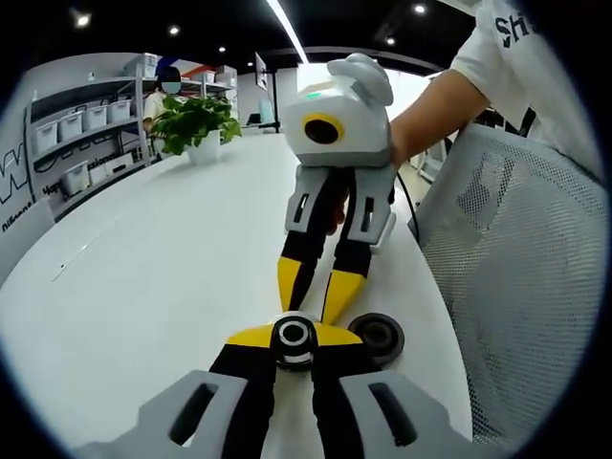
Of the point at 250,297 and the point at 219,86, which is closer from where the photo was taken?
the point at 250,297

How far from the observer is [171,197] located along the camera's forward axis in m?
0.397

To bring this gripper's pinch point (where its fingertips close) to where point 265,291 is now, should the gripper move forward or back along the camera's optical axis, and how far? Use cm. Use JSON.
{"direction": "forward", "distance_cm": 6.0}

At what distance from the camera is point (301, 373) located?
11.1 centimetres

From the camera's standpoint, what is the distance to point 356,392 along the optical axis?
4.7 centimetres

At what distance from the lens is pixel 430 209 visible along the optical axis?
24.4 centimetres

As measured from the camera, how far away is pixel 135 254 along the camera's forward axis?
215mm

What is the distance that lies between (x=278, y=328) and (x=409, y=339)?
10.1cm

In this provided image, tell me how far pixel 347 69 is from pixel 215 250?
0.227 metres

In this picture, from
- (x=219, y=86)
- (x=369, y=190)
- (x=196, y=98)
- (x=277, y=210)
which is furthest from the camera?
(x=219, y=86)

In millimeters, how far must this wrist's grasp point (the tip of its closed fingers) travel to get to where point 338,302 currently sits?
26

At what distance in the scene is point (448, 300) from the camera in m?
0.171

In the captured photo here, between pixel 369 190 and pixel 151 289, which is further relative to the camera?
pixel 151 289

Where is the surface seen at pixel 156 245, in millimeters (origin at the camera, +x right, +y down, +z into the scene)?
(-210, 18, 236)

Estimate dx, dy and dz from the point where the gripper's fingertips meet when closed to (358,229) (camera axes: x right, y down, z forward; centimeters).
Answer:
(3.5, -6.1, 1.9)

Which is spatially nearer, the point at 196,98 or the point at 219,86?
the point at 196,98

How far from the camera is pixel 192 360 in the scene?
111 mm

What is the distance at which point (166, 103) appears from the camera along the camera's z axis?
0.525m

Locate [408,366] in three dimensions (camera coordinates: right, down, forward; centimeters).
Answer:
(7.6, 9.5, 10.6)

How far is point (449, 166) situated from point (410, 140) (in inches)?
2.85

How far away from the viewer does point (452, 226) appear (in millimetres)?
201

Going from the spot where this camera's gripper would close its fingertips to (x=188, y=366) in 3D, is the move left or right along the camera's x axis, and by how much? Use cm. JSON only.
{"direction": "left", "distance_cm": 8.6}

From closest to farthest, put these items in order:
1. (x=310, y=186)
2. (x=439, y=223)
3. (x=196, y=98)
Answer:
(x=310, y=186) → (x=439, y=223) → (x=196, y=98)

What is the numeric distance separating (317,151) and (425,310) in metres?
0.163

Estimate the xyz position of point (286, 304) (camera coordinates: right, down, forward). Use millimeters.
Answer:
(-12, 54, 145)

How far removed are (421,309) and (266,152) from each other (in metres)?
0.805

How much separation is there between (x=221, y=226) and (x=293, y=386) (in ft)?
0.770
